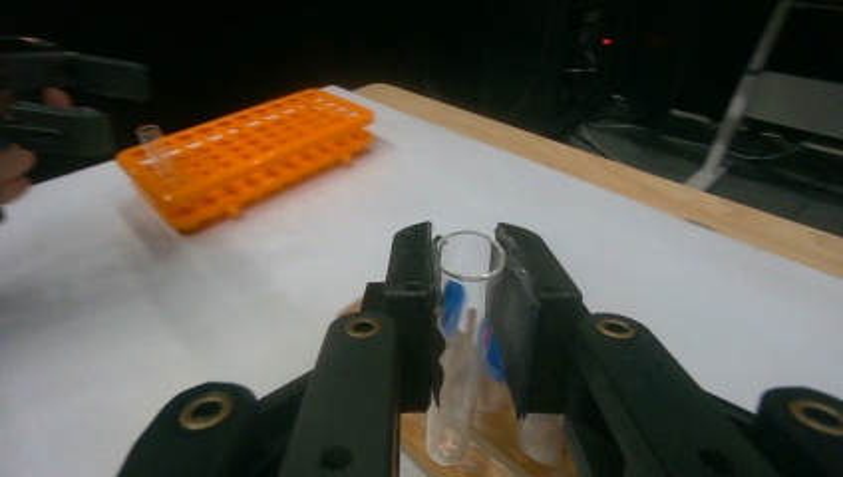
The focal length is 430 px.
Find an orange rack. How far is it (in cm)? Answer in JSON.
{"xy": [241, 156], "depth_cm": 42.0}
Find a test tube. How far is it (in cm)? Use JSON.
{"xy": [472, 257], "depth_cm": 9.5}
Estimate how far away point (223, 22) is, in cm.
108.4
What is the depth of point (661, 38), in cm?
158.4
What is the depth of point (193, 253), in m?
0.378
